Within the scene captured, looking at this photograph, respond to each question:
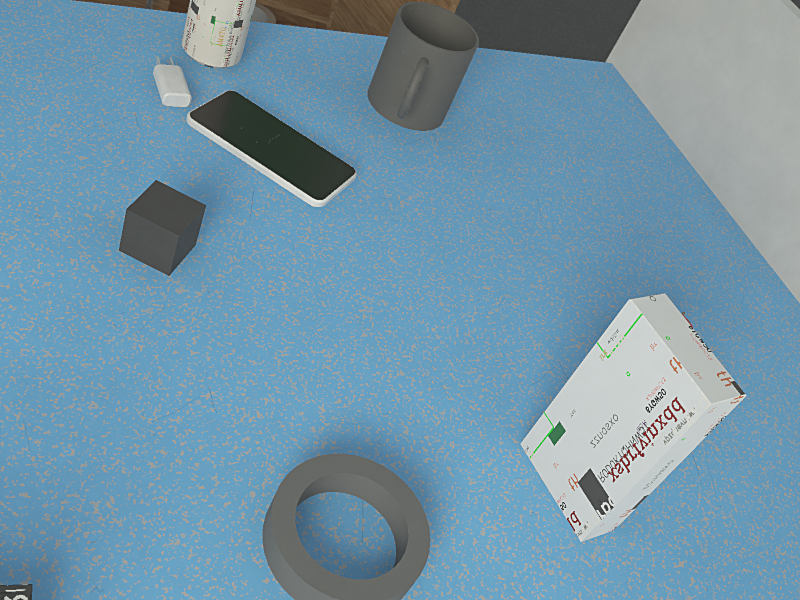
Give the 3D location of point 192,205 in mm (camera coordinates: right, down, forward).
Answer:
(-160, -73, 711)

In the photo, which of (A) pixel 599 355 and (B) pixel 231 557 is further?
(A) pixel 599 355

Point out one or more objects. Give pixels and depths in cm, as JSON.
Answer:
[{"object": "mug", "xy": [422, 68], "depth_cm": 89.5}, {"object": "block", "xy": [161, 227], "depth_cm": 68.4}]

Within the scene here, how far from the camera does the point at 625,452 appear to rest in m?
0.624

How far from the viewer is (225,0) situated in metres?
0.864

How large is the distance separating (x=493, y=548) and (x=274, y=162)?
15.77 inches

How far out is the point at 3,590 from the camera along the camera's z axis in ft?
1.598

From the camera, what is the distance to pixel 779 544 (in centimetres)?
74.1

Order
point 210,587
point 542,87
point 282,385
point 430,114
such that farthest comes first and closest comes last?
point 542,87, point 430,114, point 282,385, point 210,587

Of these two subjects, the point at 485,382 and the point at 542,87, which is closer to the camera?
the point at 485,382

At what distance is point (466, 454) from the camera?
0.693 meters

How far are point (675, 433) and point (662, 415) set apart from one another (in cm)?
1.4

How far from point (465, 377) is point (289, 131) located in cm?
30.5

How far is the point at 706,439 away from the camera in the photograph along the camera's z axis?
79.7cm

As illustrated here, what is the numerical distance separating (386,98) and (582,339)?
0.327 metres

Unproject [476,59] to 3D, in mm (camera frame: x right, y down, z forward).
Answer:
(93, -294, 1124)

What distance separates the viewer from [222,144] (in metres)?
0.838

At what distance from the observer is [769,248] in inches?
40.56
